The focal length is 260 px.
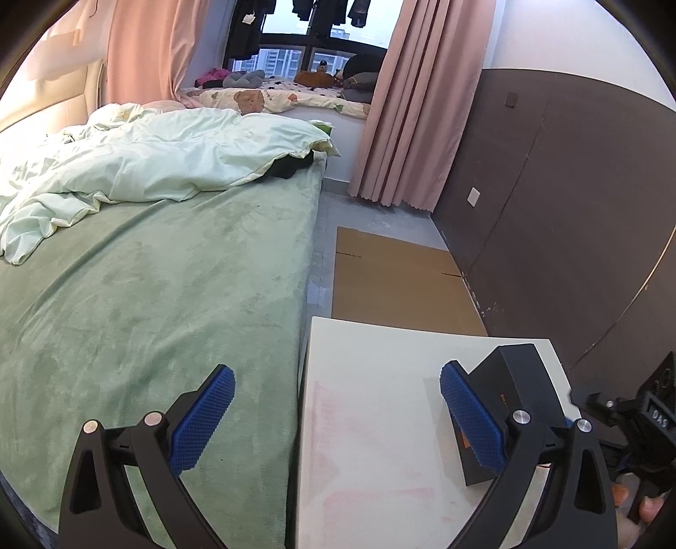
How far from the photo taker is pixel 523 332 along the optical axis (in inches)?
31.28

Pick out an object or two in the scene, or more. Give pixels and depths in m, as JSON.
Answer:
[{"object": "box", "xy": [511, 397], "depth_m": 0.169}, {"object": "pale duvet", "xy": [148, 169], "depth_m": 0.406}, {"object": "dark wall panel", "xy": [549, 211], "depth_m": 0.698}, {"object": "table", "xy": [380, 422], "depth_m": 0.232}, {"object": "green cover", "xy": [148, 295], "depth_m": 0.273}]

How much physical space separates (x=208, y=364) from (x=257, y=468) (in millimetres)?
117

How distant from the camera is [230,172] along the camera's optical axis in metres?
0.516

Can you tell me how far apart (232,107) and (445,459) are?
6.163ft

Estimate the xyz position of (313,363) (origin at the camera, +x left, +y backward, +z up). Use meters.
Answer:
(0.026, -0.268, -0.079)

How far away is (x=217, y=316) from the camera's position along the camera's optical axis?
0.922ft

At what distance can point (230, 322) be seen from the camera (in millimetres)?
280

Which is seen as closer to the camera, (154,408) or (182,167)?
(154,408)

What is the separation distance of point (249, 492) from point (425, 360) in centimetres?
24.6

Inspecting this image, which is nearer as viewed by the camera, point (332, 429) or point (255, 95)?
point (332, 429)

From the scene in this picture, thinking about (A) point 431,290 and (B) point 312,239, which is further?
(A) point 431,290

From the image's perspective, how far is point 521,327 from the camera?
0.811 m

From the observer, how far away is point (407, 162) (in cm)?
142.4

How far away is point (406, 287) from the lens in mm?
1126

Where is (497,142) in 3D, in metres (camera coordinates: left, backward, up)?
(-0.829, -1.004, 0.765)

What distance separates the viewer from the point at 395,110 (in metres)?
1.199

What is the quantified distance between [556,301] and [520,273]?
0.232 metres
